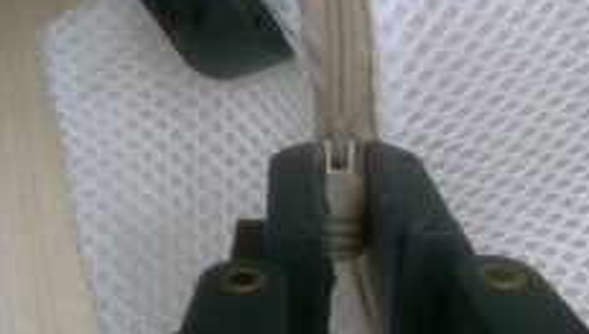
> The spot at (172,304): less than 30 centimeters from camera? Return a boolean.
true
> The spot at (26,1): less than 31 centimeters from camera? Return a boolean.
true
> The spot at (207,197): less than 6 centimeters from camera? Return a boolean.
false
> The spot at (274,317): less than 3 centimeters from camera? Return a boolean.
false
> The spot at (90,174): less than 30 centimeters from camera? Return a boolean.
true
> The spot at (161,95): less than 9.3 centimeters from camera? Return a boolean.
false
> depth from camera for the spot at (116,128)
14.5 centimeters
